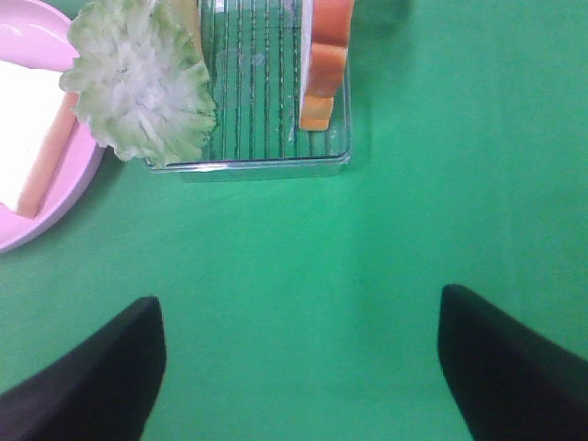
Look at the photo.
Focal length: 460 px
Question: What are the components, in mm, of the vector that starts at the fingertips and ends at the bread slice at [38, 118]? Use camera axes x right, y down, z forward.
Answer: (-188, -93, 219)

